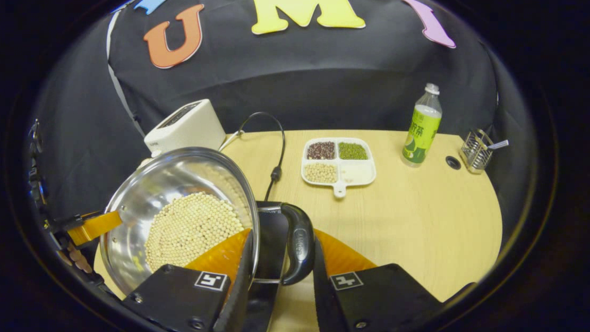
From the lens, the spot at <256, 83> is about 19.8in away.
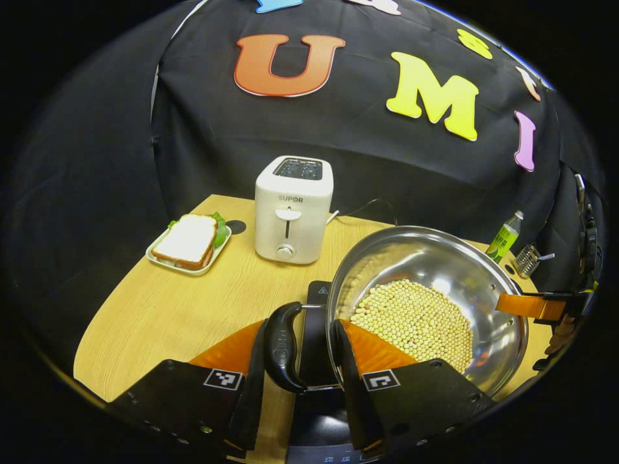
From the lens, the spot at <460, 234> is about 24.8in away.
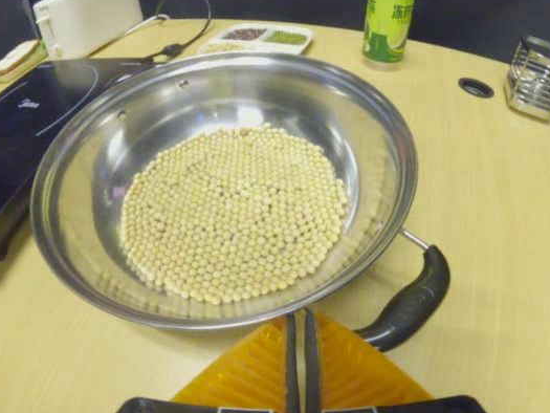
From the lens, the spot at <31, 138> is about 11.0in away.
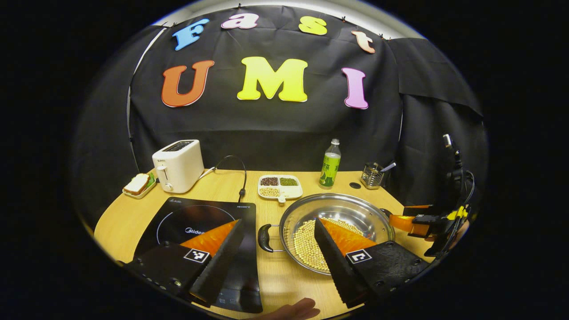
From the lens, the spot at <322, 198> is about 13.2in away.
